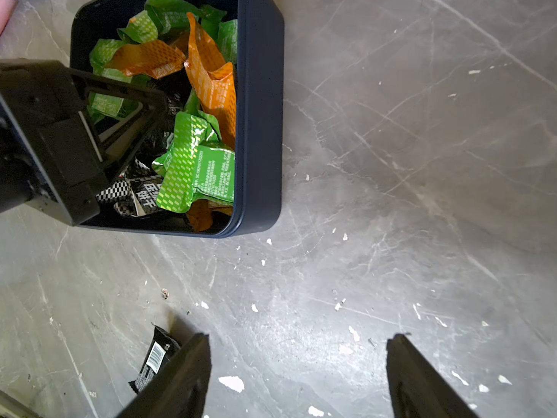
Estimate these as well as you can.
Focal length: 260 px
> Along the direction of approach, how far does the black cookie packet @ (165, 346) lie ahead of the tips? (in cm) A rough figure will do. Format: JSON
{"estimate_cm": 9}
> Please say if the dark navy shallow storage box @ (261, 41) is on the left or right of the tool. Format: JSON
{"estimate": "left"}
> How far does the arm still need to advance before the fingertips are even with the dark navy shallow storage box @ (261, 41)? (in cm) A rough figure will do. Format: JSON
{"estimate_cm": 15}
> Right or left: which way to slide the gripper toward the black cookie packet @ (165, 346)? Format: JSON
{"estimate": "left"}
